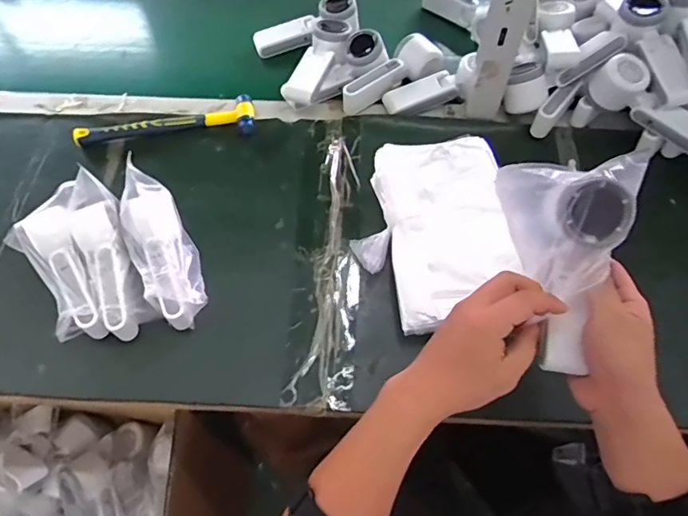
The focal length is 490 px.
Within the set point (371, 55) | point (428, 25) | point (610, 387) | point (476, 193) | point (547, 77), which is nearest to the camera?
point (610, 387)

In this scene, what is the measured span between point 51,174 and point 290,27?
1.347ft

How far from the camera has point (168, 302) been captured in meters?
0.523

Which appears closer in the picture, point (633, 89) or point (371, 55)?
point (633, 89)

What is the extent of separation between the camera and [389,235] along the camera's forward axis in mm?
571

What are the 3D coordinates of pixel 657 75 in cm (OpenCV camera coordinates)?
(39.2, -22.8, 61.8)

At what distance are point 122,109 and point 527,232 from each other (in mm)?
598

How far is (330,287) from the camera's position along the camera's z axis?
573 millimetres

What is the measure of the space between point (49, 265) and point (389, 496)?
1.410 feet

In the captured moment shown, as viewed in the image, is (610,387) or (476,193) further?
(476,193)

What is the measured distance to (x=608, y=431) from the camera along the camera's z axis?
392 millimetres

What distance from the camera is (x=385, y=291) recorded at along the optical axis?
1.868 feet

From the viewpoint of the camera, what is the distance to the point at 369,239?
1.935 ft

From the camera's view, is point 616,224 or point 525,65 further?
point 525,65

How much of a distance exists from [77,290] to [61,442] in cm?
34.9

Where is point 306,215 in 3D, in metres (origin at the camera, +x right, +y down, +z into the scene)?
(-0.049, -0.055, 0.634)

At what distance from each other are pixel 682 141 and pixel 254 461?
1.024 metres

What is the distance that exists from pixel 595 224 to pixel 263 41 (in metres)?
0.588

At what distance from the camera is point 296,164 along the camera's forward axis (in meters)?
0.672

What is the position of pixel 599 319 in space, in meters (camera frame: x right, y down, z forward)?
(0.197, 0.047, 0.381)

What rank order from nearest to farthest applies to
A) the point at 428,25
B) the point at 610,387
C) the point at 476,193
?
1. the point at 610,387
2. the point at 476,193
3. the point at 428,25

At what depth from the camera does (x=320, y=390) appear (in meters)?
0.517

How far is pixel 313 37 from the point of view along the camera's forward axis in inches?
29.15
